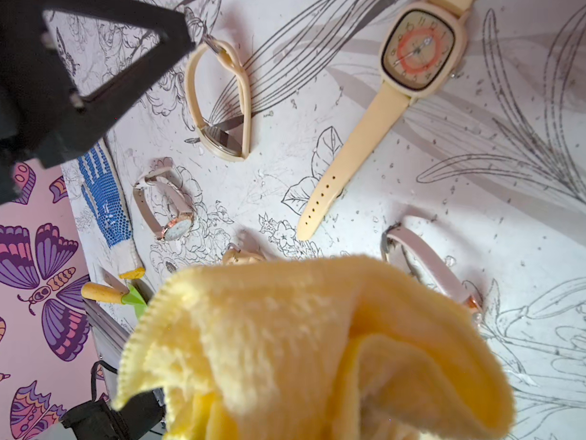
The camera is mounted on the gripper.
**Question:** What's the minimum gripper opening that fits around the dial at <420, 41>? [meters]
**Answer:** It measures about 0.028 m.

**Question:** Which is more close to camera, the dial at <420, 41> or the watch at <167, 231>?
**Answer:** the dial

